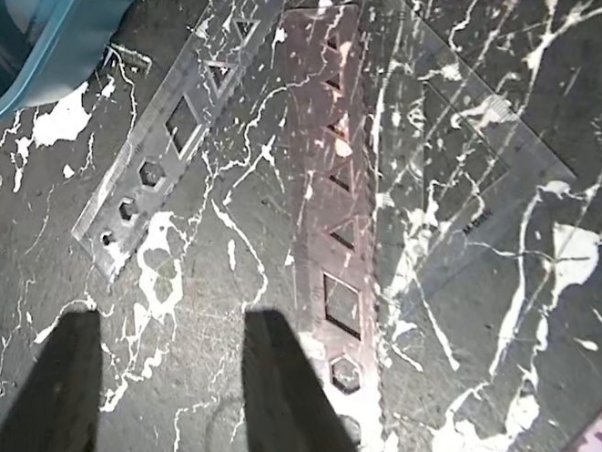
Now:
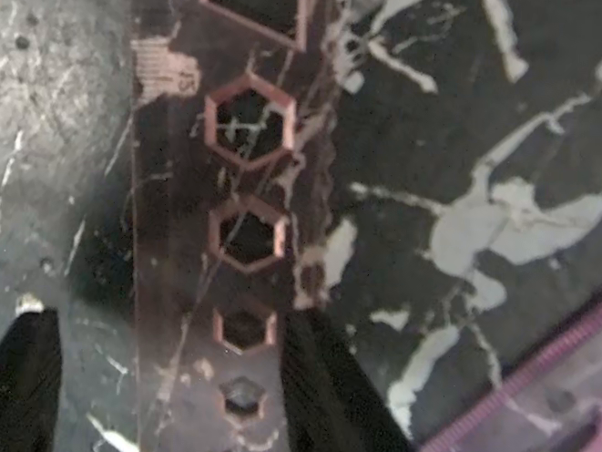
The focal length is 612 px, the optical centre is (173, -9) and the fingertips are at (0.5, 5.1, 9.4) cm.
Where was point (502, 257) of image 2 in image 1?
out of view
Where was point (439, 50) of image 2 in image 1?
[421, 352]
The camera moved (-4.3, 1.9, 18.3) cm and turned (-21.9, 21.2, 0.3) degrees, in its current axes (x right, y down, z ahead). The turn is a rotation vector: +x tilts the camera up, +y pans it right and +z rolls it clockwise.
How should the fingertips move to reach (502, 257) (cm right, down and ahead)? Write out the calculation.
Match in image 1: out of view, so can't triangulate
Depth by eye ≈ 9.9 cm
Right of the camera ≈ 5.3 cm
Down from the camera ≈ 4.0 cm
From the fingertips = (right, down, depth) − fingertips = (5.3, 4.0, 9.9) − (0.5, 5.1, 9.4) = (4.8, -1.1, 0.5) cm
Between the fingers? maybe
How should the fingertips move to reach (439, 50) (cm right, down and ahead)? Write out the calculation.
Match in image 1: (421, 352)
Lens distortion: small
Without the rotation = (421, 352) rotated by (21.9, -21.2, -0.3) degrees = (166, 68)
Disparity in x = 166 − 439 = -273 px
Pixels from centre = 166 − 173 = -7 px
Depth = (focal length × move right − pixels from centre × move ahead) ÷ disparity = (612 × (-4.3) − (-7) × 18.3) ÷ (-273) = (-2631.6 − (-128.1)) ÷ (-273) = -2503.5 ÷ (-273) = 9.2 cm
Right of the camera = (x − centre x) × depth ÷ focal length = (439 − 173) × 9.2 ÷ 612 = 4.0 cm
Down from the camera = (y − centre y) × depth ÷ focal length = (50 − (-9)) × 9.2 ÷ 612 = 0.9 cm
From the fingertips = (right, down, depth) − fingertips = (4.0, 0.9, 9.2) − (0.5, 5.1, 9.4) = (3.5, -4.2, -0.2) cm
Between the fingers? no
